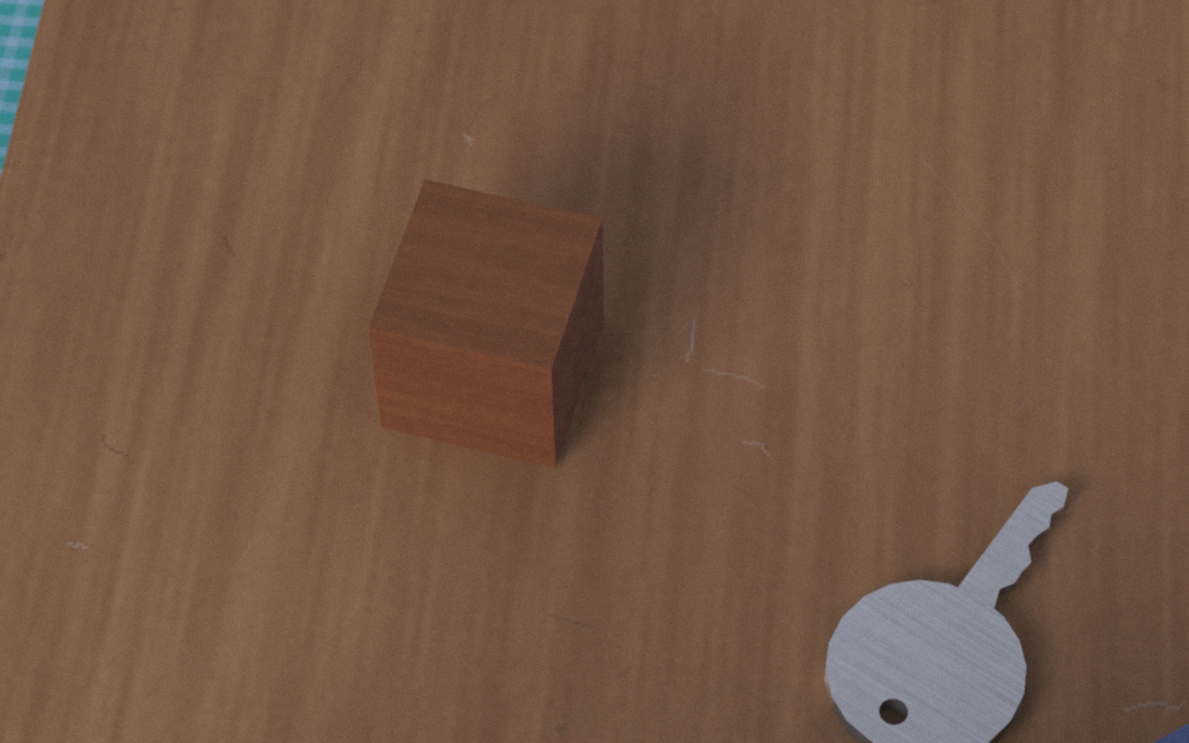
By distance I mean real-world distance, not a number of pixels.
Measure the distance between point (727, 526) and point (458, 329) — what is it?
4.9 cm

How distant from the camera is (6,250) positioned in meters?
0.471

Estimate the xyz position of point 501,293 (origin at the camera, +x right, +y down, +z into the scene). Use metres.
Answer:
(-0.013, -0.011, 0.434)

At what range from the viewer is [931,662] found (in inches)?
16.84

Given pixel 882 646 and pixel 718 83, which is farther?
pixel 718 83

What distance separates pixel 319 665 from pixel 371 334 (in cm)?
4.7

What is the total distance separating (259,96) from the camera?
48.7 cm

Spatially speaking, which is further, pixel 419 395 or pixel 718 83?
pixel 718 83

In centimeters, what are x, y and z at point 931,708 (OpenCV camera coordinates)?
(4.6, 4.6, 42.4)

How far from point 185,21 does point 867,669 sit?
0.158 metres

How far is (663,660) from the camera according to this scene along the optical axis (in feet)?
1.417

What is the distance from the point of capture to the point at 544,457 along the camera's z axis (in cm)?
44.7

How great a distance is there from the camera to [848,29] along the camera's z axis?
493 millimetres

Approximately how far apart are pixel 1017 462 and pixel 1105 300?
0.106 ft

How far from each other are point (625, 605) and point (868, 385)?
0.051 metres

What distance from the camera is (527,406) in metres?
0.437

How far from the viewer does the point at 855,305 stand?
1.522 feet

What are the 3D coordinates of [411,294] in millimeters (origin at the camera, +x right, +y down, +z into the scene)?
(-26, -11, 434)

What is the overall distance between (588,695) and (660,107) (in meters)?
0.104

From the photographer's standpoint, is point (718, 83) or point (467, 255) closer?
point (467, 255)

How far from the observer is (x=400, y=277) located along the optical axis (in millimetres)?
435
